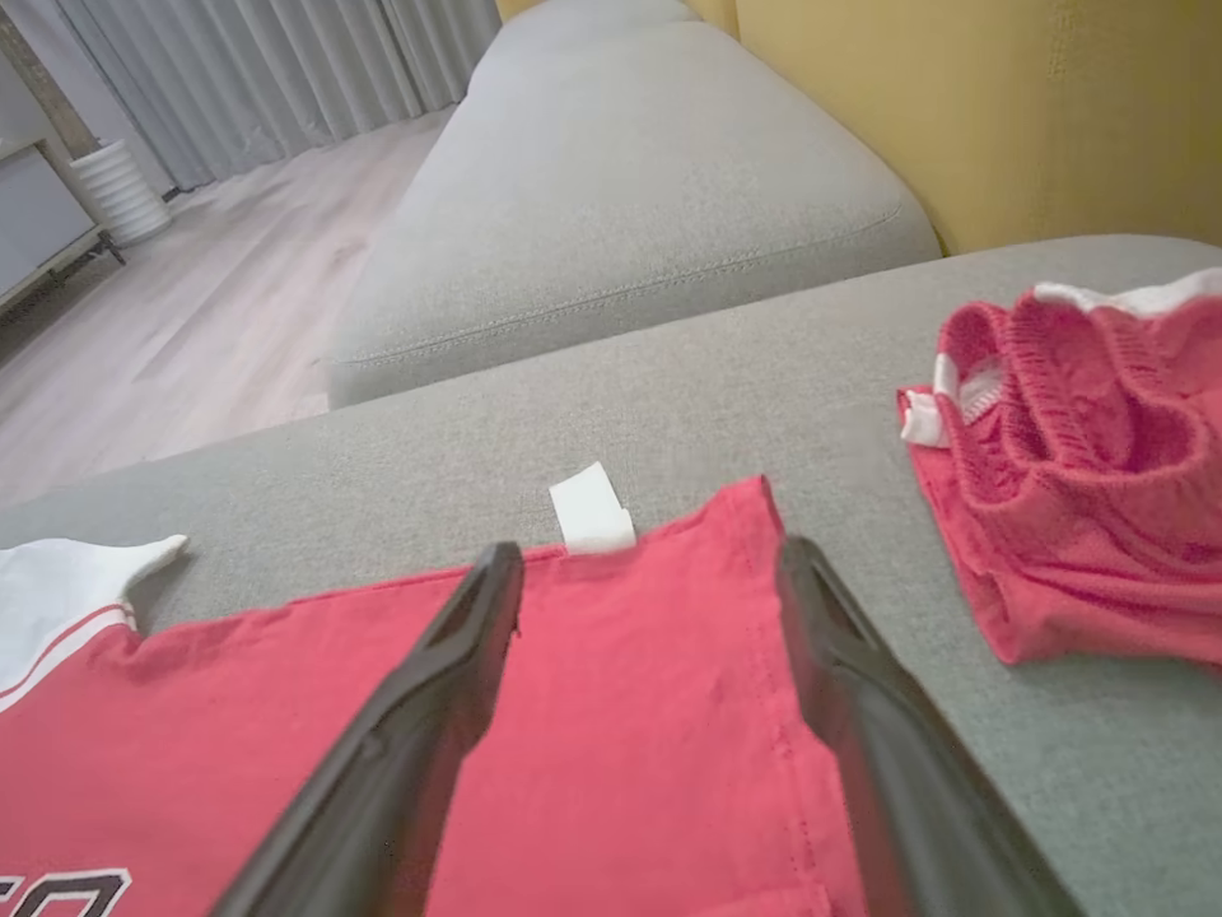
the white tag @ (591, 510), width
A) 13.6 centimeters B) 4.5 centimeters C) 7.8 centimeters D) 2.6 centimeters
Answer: D)
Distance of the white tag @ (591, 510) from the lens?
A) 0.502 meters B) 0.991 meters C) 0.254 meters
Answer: C)
